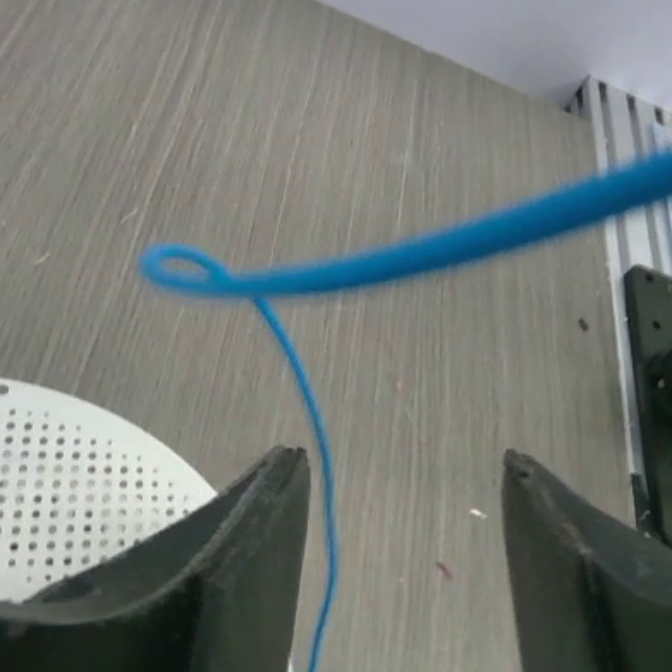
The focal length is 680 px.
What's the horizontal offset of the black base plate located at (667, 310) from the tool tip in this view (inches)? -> Close to 6.8 inches to the right.
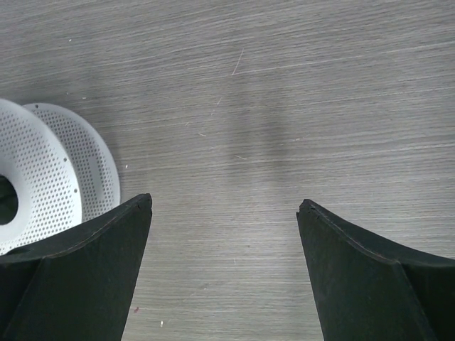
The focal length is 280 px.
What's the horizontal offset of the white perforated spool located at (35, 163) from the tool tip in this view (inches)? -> Close to 7.0 inches to the left.
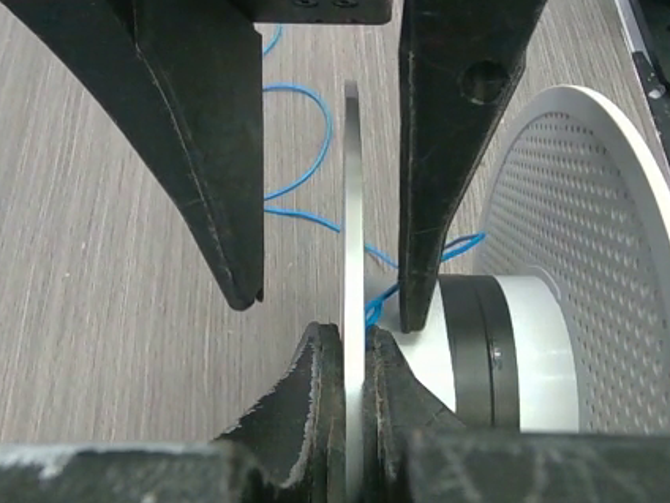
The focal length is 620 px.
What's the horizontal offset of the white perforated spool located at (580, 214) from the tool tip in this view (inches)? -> Close to 2.4 inches to the right.
